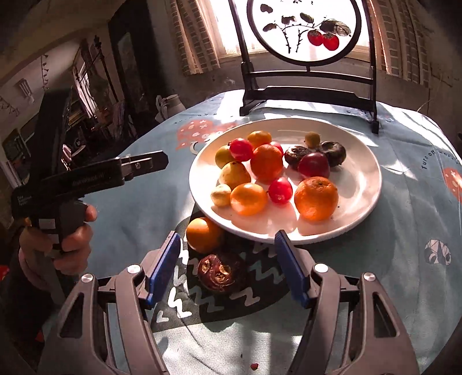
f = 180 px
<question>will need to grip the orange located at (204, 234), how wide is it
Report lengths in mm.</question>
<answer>I'd estimate 36mm.</answer>
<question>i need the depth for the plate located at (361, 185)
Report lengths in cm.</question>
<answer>17.6cm, roughly.</answer>
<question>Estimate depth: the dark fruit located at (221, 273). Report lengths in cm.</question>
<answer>The camera is 13.8cm from the dark fruit located at (221, 273).</answer>
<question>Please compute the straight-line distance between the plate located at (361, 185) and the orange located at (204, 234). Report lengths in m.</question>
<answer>I get 0.194m.</answer>
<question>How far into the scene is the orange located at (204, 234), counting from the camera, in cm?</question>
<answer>Roughly 16.0cm.</answer>
